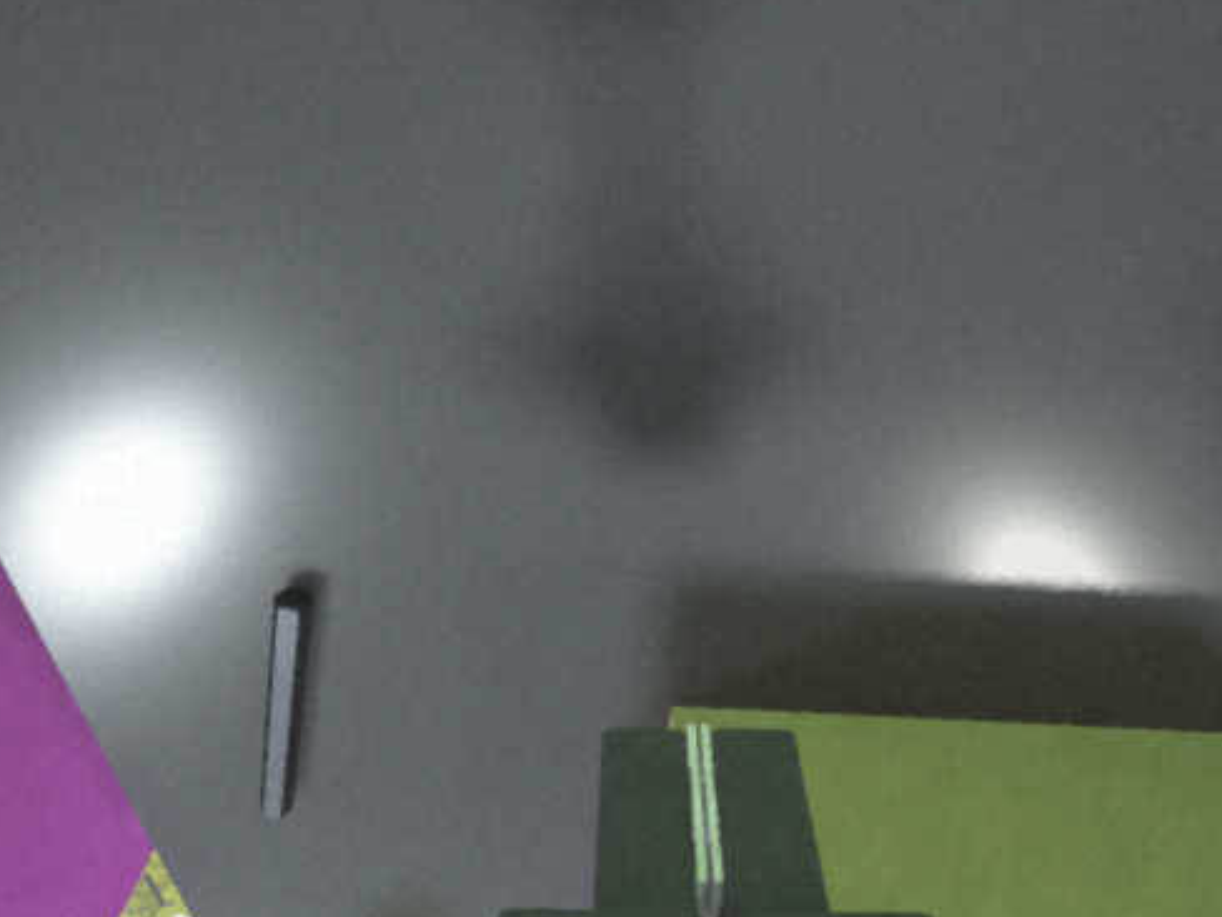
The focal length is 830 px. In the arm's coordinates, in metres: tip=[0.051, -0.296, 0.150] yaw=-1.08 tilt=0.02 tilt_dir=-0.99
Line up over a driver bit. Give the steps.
Driver bit: at (286, 697)
Going straight down, the gripper lands at: (675, 559)
Offset right in the image ~ -0.087 m
Offset up in the image ~ -0.033 m
Image right, in the arm's axes = (cos(yaw), sin(yaw)) = (cos(-1.08), sin(-1.08)) = (0.471, -0.882)
Image up, in the arm's axes = (-sin(yaw), cos(yaw)) = (0.882, 0.471)
Move = offset right * image right + offset up * image up = -0.087 * (0.471, -0.882) + (-0.033) * (0.882, 0.471) = (-0.070, 0.061) m
Target = tip + move = (0.051, -0.296) + (-0.070, 0.061) = (-0.019, -0.235) m
Length of the move = sqrt((-0.070)**2 + 0.061**2) = 0.093 m
Already lined up (within 0.02 m)? 0.093 >= 0.02, so no
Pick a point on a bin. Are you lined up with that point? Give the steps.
Bin: at (1125, 885)
Going straight down, the gripper lands at: (675, 559)
Offset right in the image ~ 0.092 m
Offset up in the image ~ -0.051 m
Image right, in the arm's axes = (cos(yaw), sin(yaw)) = (cos(-1.08), sin(-1.08)) = (0.471, -0.882)
Image up, in the arm's axes = (-sin(yaw), cos(yaw)) = (0.882, 0.471)
Move = offset right * image right + offset up * image up = 0.092 * (0.471, -0.882) + (-0.051) * (0.882, 0.471) = (-0.002, -0.105) m
Target = tip + move = (0.051, -0.296) + (-0.002, -0.105) = (0.049, -0.401) m
Length of the move = sqrt((-0.002)**2 + (-0.105)**2) = 0.105 m
Lined up (within 0.02 m)? 0.105 >= 0.02, so no
